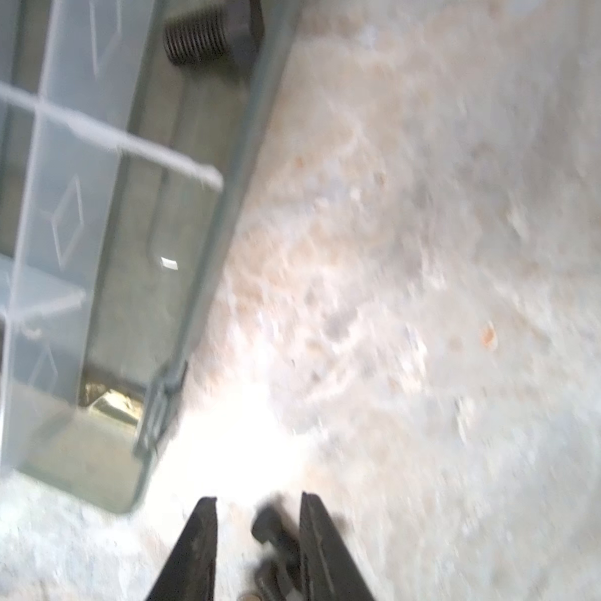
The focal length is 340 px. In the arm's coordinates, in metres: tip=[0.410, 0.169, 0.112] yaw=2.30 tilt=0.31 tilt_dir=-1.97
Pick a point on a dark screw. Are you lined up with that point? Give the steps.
Dark screw: at (222, 30)
Spot straight below the gripper: (277, 387)
Error right in the image ≈ -0.020 m
Error up in the image ≈ 0.150 m
Image right, in the arm's axes = (cos(yaw), sin(yaw)) = (cos(2.30), sin(2.30)) = (-0.666, 0.746)
Image up, in the arm's axes = (-sin(yaw), cos(yaw)) = (-0.746, -0.666)
Move = error right · image right + error up · image up = -0.020 · (-0.666, 0.746) + 0.150 · (-0.746, -0.666) = (-0.099, -0.115) m
Target = tip + move = (0.410, 0.169) + (-0.099, -0.115) = (0.311, 0.054) m
Distance to move = √((-0.099)² + (-0.115)²) = 0.152 m
Lined up (within 0.02 m)? 0.152 ≥ 0.02, so no
